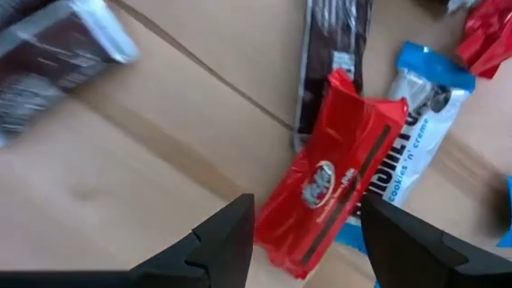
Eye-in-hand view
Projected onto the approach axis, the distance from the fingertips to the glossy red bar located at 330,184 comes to 0.008 meters.
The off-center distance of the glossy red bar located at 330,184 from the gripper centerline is 0.006 meters to the right.
